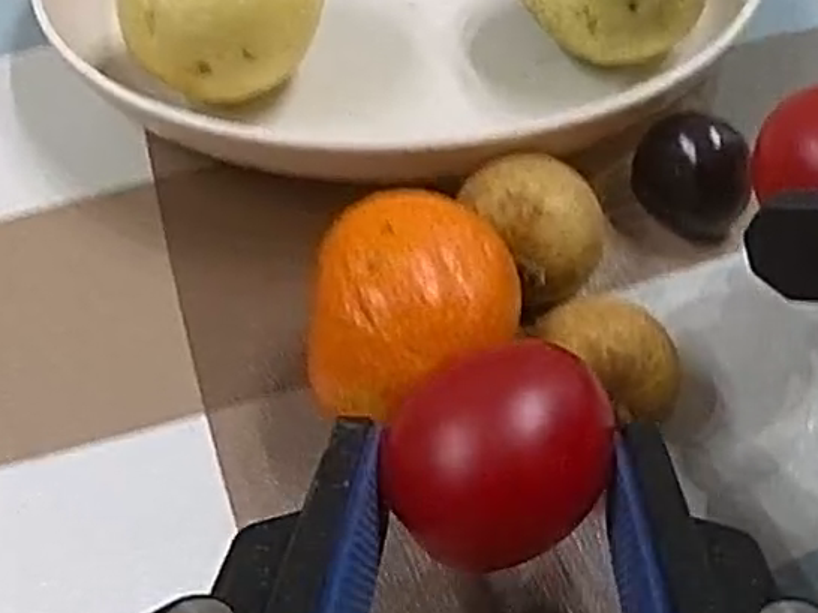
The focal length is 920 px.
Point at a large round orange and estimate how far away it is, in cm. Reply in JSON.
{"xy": [417, 287], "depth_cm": 13.3}
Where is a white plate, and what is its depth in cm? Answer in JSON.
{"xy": [426, 69], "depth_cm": 22.3}
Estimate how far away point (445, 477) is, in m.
0.105
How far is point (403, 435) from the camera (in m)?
0.110
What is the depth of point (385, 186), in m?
0.198
